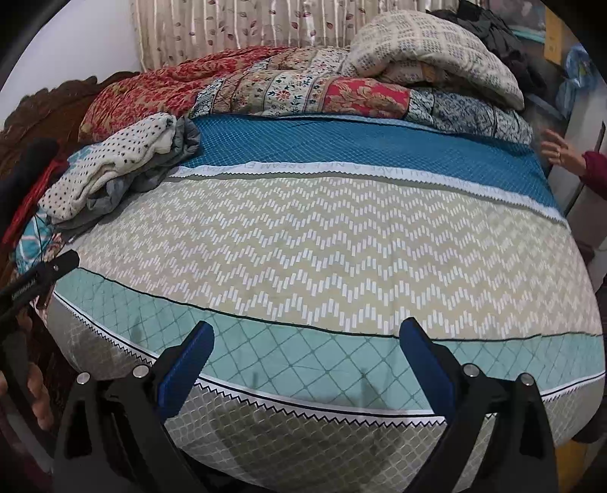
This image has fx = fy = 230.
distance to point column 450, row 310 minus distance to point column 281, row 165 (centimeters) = -22
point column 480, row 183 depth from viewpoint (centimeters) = 39
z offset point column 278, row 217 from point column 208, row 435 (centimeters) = 19
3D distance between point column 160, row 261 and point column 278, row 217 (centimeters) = 20
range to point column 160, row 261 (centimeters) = 32
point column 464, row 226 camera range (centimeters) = 31
